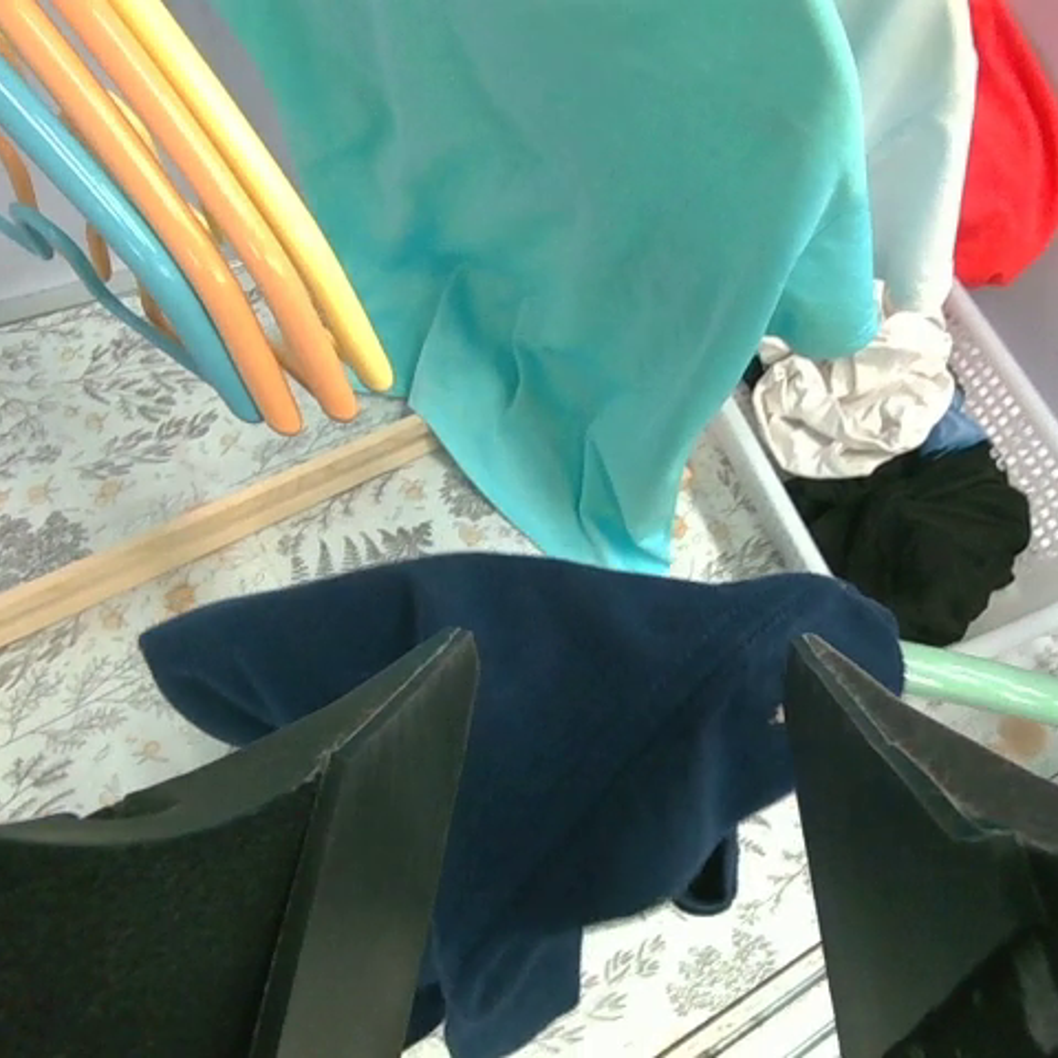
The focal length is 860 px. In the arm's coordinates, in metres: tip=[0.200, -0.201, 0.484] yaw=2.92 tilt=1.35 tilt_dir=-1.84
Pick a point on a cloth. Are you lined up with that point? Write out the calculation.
Cloth: pixel (627, 739)
Going straight down, the gripper lands at: (600, 679)
Offset right in the picture ≈ 0.005 m
Offset up in the picture ≈ -0.011 m
Picture right, in the arm's axes = (cos(yaw), sin(yaw)) = (cos(2.92), sin(2.92)) = (-0.976, 0.220)
Picture up, in the arm's axes = (-sin(yaw), cos(yaw)) = (-0.220, -0.976)
Move = offset right × picture right + offset up × picture up = 0.005 × (-0.976, 0.220) + (-0.011) × (-0.220, -0.976) = (-0.002, 0.012) m
Target = tip + move = (0.200, -0.201) + (-0.002, 0.012) = (0.198, -0.189) m
Distance to move = √((-0.002)² + 0.012²) = 0.012 m
Lined up (within 0.02 m)? 0.012 < 0.02, so yes
